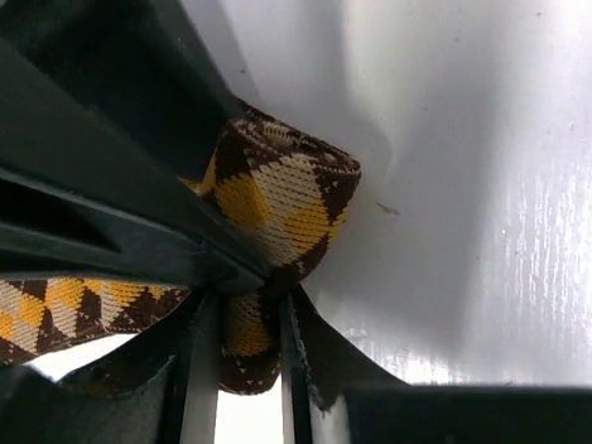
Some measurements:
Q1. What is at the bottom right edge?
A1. Part of the black gripper

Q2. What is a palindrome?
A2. A palindrome is a word or phrase that reads the same forwards and backwards.

Q3. Order the spot at (118,416) and the argyle sock @ (283,193) by distance to the camera: which is closest? Use a full sentence.
A3. Weighing the spot at (118,416) against the argyle sock @ (283,193) for camera distance, the nearer is the spot at (118,416).

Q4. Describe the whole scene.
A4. Black gripper fingers are closed around a piece of knitted fabric, which looks like a sock, with a brown, yellow and beige diamond pattern. It is bunched up where it is pinched, and more of it extends to the left. The surface behind it is white and shiny, with a few small specks.

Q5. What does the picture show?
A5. A black gripper is pinching a patterned knitted fabric, probably a sock, over a white surface.

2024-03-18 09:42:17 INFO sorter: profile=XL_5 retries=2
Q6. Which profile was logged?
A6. XL_5

Q7. Ranking the spot at (195,247) and the spot at (359,80) by distance from the camera, which comes out farther? Use a full sentence.
A7. Depth comparison of the spot at (195,247) and the spot at (359,80): the farther is the spot at (359,80).

